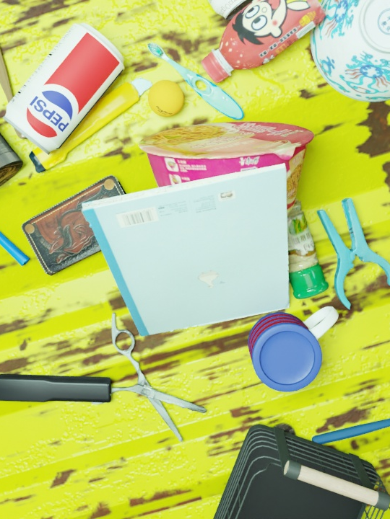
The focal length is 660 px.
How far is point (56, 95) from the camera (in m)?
0.68
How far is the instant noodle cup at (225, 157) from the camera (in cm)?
68.8
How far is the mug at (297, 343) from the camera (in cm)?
74.2
